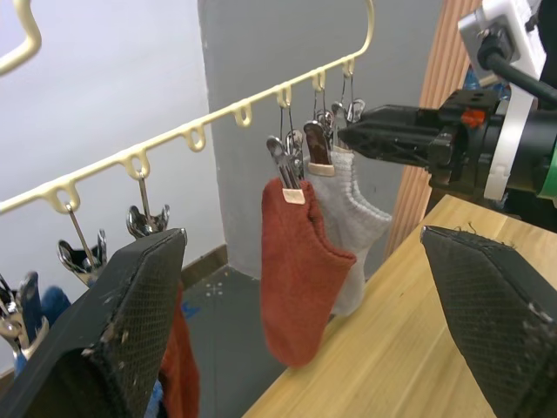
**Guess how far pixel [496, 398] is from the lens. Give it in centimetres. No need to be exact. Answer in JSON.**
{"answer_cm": 7}

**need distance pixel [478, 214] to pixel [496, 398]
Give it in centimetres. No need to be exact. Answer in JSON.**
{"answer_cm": 55}

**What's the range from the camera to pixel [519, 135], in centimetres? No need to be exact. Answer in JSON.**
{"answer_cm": 18}

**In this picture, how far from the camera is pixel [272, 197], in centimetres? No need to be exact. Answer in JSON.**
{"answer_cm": 26}

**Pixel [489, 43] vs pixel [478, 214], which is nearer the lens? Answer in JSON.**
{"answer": "pixel [489, 43]"}

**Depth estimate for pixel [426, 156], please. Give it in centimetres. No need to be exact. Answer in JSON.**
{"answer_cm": 21}

